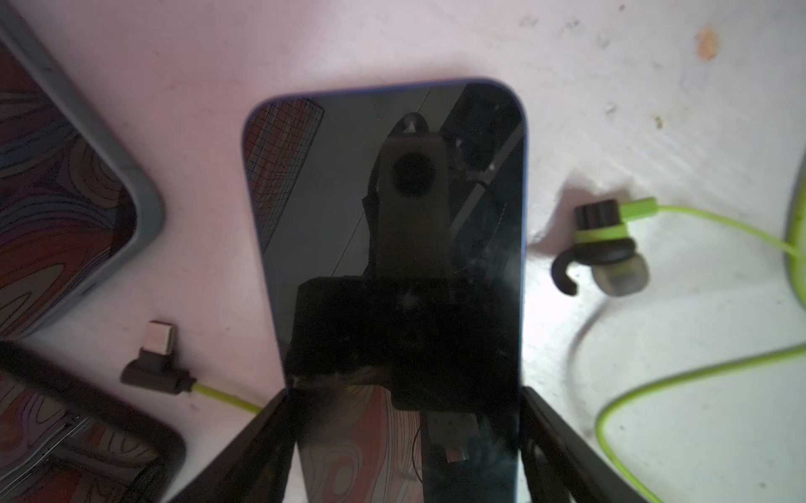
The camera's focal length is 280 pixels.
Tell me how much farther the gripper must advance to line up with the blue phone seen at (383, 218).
Still 0.8 centimetres.
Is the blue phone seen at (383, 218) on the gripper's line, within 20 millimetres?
No.
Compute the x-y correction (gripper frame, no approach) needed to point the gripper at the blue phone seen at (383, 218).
The gripper should go 0.6 centimetres left and 6.1 centimetres up.
